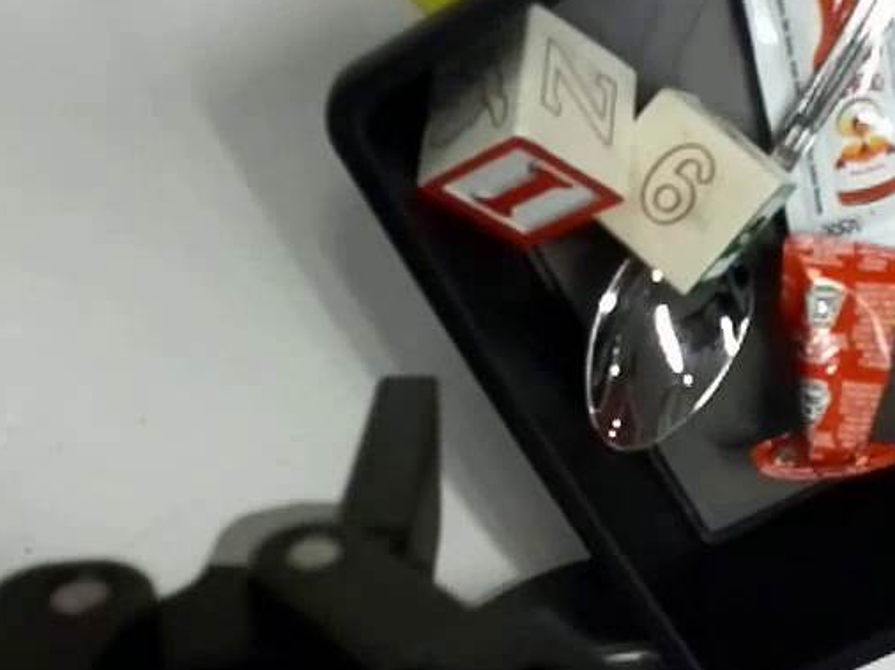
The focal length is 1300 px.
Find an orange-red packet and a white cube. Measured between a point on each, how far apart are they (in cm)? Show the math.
Orange-red packet: at (849, 280), depth ≈ 28.7 cm
White cube: at (526, 138), depth ≈ 22.9 cm
Difference in the image plane ≈ 7.5 cm
Depth difference = 28.7 − 22.9 = 5.8 cm
Total distance = √(difference in the image plane² + depth difference²) = √(7.5² + 5.8²) = 9.5 cm
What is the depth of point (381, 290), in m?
0.304
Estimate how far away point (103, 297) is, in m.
0.301
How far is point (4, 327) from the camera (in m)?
0.303
